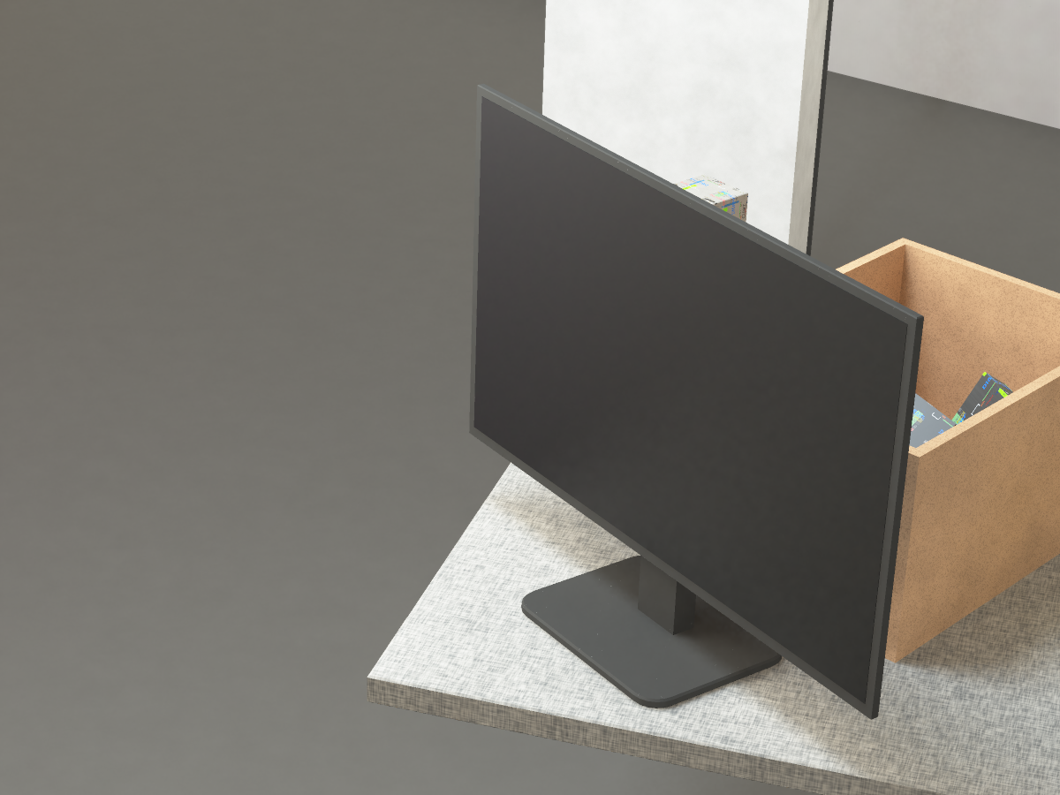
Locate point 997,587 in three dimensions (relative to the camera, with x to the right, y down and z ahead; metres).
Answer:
(0.460, 0.187, 2.428)

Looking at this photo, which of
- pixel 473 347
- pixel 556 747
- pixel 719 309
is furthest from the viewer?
pixel 556 747

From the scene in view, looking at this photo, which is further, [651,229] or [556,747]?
[556,747]

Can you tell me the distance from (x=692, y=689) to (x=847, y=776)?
17.1cm

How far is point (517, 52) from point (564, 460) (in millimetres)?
3826

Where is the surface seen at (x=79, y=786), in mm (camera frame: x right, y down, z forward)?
(-615, 531, 3374)

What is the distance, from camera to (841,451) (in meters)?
2.040

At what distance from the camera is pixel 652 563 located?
2.313 metres

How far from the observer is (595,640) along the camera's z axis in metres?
2.318

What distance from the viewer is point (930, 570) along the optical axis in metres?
2.309

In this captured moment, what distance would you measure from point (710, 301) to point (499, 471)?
2085 millimetres

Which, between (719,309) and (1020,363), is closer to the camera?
(719,309)

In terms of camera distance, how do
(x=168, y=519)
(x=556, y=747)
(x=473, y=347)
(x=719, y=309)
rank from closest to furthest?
1. (x=719, y=309)
2. (x=473, y=347)
3. (x=556, y=747)
4. (x=168, y=519)

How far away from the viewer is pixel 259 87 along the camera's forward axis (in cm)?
583.0

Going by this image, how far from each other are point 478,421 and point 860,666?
1.887 feet

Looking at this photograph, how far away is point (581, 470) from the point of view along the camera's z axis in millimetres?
2374

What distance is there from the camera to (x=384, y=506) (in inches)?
160.74

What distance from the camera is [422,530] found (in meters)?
4.017

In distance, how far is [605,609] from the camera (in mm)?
2367

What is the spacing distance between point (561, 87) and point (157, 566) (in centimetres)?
98.6

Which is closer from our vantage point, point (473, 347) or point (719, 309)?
point (719, 309)

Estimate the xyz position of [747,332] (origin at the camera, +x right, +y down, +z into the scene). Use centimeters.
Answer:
(18.6, -5.5, 210.5)

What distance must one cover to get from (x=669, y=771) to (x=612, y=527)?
3.833 ft
